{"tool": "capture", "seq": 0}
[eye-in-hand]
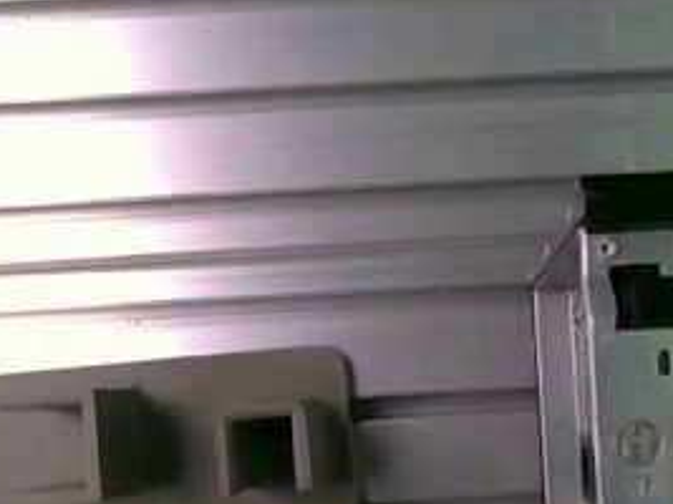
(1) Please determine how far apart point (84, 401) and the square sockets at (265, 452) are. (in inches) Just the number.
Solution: 2.5
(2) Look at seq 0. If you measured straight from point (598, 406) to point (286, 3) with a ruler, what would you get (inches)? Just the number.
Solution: 9.7
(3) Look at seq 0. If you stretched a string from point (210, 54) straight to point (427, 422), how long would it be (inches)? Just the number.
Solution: 6.4
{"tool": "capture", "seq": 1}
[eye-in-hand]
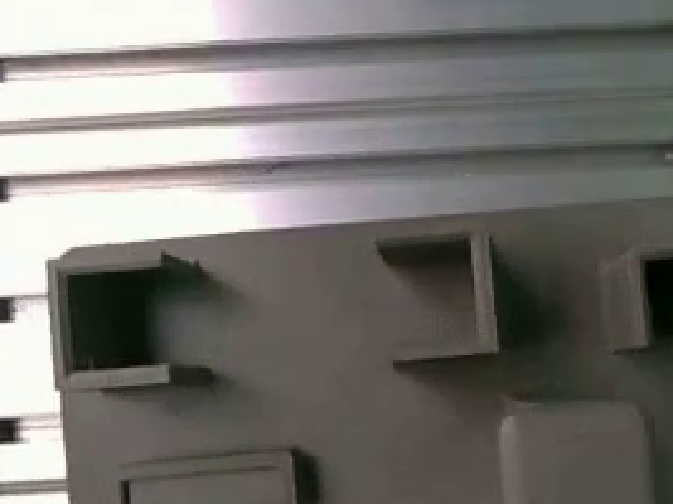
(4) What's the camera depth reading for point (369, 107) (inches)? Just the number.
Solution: 13.3
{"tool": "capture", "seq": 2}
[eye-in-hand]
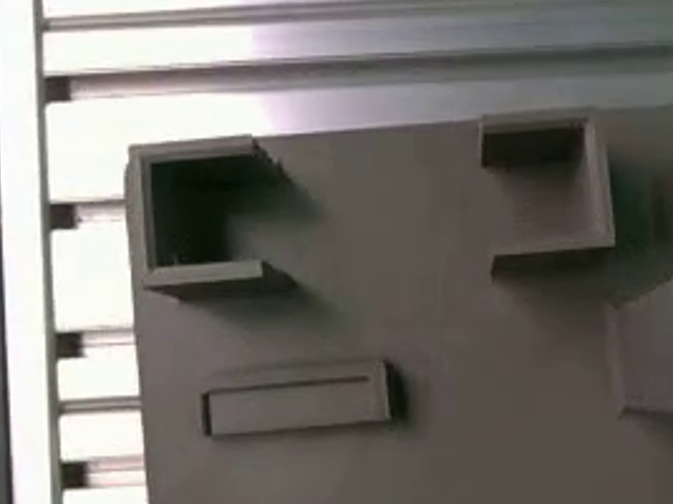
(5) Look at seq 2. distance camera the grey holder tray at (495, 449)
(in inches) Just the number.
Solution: 11.5
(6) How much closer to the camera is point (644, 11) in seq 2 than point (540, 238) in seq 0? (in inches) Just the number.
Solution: 2.6
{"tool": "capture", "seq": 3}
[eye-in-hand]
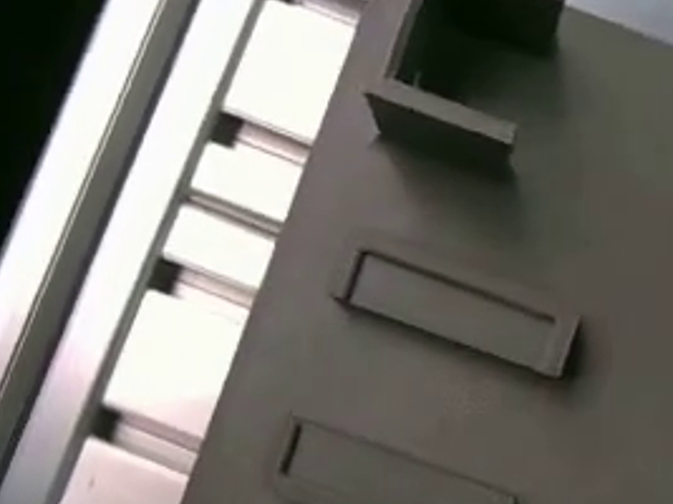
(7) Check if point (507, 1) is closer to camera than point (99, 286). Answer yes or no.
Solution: Yes.
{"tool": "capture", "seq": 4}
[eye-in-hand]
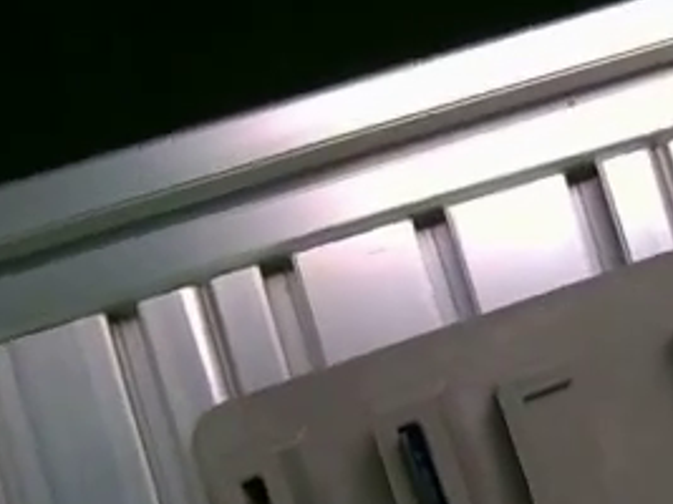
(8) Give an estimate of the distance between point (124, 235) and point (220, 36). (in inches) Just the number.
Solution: 25.7
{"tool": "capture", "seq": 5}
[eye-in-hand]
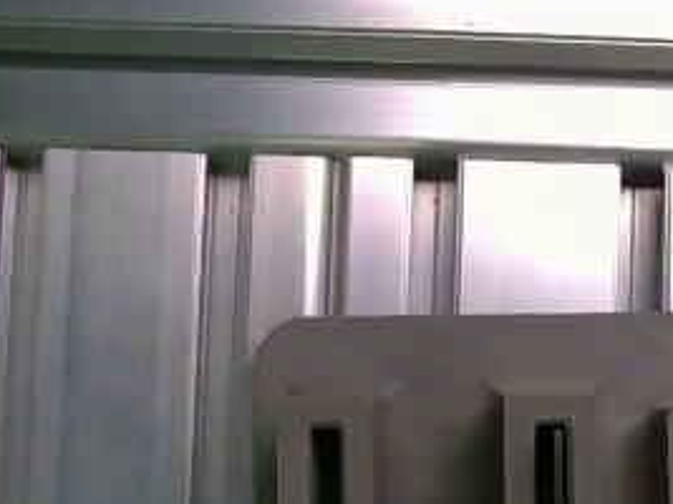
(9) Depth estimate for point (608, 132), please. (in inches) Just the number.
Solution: 7.4
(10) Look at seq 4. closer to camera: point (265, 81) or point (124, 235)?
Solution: point (124, 235)
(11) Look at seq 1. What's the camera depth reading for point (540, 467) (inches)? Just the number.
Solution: 7.0
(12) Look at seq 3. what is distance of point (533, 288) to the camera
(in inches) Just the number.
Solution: 9.5
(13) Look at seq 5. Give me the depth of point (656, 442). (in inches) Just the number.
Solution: 6.8
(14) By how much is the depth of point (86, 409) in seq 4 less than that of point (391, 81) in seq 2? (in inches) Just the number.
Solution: 2.6
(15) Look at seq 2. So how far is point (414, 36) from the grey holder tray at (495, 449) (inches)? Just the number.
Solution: 5.1
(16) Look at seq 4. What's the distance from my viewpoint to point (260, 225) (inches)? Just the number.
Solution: 10.0
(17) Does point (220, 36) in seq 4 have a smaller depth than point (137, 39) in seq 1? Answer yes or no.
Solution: No.
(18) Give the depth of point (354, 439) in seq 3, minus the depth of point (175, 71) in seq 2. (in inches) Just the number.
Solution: -3.6
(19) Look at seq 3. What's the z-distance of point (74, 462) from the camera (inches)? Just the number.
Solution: 10.2
